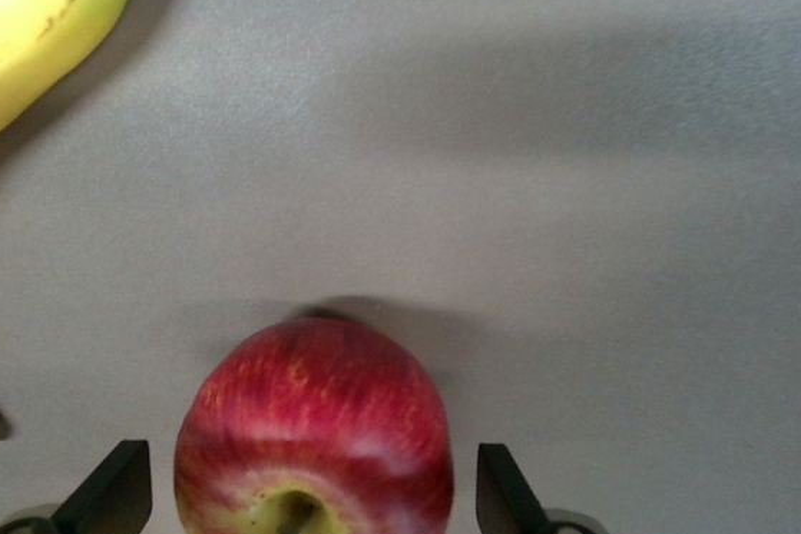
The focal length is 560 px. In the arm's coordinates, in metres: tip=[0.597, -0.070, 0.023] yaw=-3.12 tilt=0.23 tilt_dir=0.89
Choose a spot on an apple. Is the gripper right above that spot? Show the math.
Apple: pixel (313, 458)
Spot straight below the gripper: (313, 473)
Error right in the picture ≈ 0.009 m
Error up in the picture ≈ 0.030 m
Picture right, in the arm's axes = (cos(yaw), sin(yaw)) = (cos(-3.12), sin(-3.12)) = (-1.000, -0.022)
Picture up, in the arm's axes = (-sin(yaw), cos(yaw)) = (0.022, -1.000)
Move = error right × picture right + error up × picture up = 0.009 × (-1.000, -0.022) + 0.030 × (0.022, -1.000) = (-0.008, -0.030) m
Target = tip + move = (0.597, -0.070) + (-0.008, -0.030) = (0.589, -0.100) m
Length of the move = √((-0.008)² + (-0.030)²) = 0.031 m
Lined up (within 0.02 m)? 0.031 ≥ 0.02, so no
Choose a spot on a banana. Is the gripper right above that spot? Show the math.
Banana: pixel (7, 6)
Spot straight below the gripper: (313, 473)
Error right in the picture ≈ -0.068 m
Error up in the picture ≈ 0.130 m
Picture right, in the arm's axes = (cos(yaw), sin(yaw)) = (cos(-3.12), sin(-3.12)) = (-1.000, -0.022)
Picture up, in the arm's axes = (-sin(yaw), cos(yaw)) = (0.022, -1.000)
Move = error right × picture right + error up × picture up = -0.068 × (-1.000, -0.022) + 0.130 × (0.022, -1.000) = (0.071, -0.129) m
Target = tip + move = (0.597, -0.070) + (0.071, -0.129) = (0.668, -0.199) m
Length of the move = √(0.071² + (-0.129)²) = 0.147 m
Lined up (within 0.02 m)? 0.147 ≥ 0.02, so no
